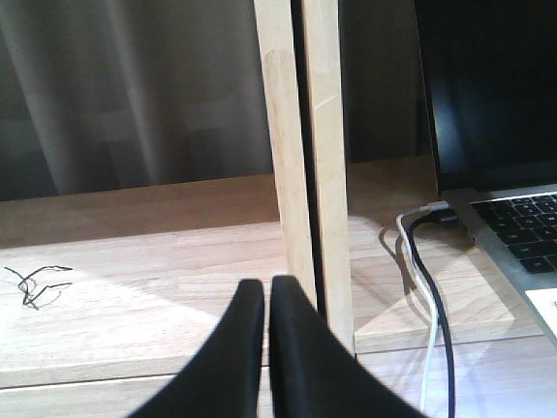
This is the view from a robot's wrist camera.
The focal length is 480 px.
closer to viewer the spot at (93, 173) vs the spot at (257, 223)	spot at (257, 223)
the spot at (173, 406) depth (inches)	3
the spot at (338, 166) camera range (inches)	11
